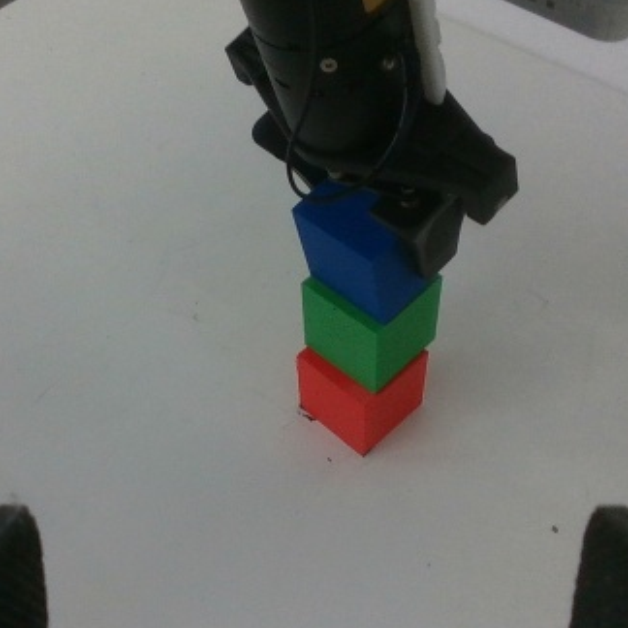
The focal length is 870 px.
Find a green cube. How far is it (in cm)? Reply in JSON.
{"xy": [367, 347], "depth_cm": 41.6}
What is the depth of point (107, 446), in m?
0.50
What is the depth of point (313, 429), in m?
0.49
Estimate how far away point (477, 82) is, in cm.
68.5
